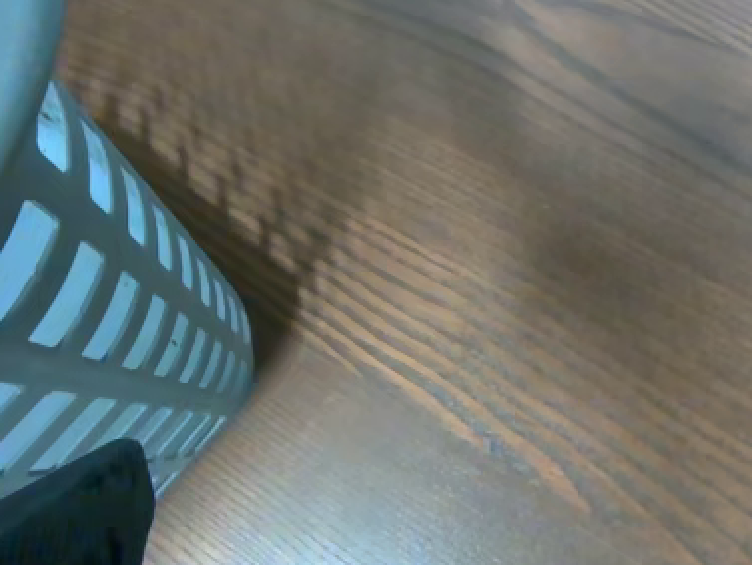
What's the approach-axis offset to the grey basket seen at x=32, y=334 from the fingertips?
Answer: 54 mm.
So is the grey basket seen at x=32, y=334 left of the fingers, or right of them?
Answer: Left.
